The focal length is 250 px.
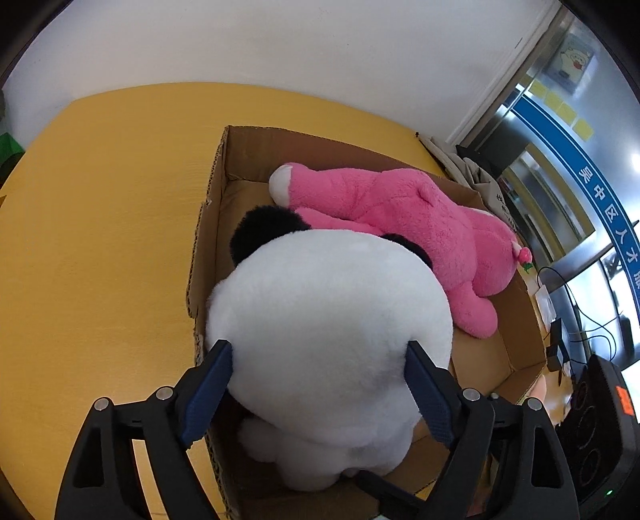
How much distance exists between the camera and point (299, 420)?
4.42 inches

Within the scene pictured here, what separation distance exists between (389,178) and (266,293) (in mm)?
186

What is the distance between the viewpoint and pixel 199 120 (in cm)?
34.9

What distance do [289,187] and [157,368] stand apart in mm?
212

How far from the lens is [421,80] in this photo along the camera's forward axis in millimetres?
540

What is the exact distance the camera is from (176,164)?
0.921ft

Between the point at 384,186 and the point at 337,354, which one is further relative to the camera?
the point at 384,186

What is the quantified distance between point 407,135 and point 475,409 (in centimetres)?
82.2

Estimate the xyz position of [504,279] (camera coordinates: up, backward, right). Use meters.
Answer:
(-0.006, -0.275, 0.264)

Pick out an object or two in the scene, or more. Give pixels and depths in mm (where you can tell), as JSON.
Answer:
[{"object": "panda toy", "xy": [328, 320], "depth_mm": 109}, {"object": "pink bear", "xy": [420, 224], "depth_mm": 211}, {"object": "cardboard box", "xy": [208, 224]}]

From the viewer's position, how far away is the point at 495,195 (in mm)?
607

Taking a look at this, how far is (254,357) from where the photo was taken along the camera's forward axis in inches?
4.44

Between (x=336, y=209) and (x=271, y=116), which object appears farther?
(x=271, y=116)

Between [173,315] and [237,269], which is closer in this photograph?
[237,269]

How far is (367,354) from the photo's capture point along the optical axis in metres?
0.108

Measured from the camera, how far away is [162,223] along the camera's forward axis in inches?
9.15

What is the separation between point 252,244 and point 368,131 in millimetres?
557

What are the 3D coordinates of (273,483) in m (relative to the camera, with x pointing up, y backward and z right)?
(-0.162, -0.139, -0.035)
